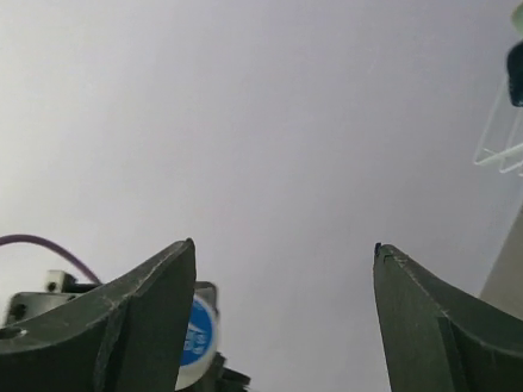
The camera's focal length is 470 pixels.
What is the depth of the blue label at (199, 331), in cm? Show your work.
True size ≈ 1.7 cm
Opposite edges: (194, 361), (204, 309)
Apparent size = √((204 - 194)² + (361 - 309)²) = 53 px
Depth = focal length × true size / apparent size = 470 × 1.7 / 53 = 15.1 cm
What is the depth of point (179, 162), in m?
0.769
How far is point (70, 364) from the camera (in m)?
0.066
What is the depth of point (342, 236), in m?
0.796
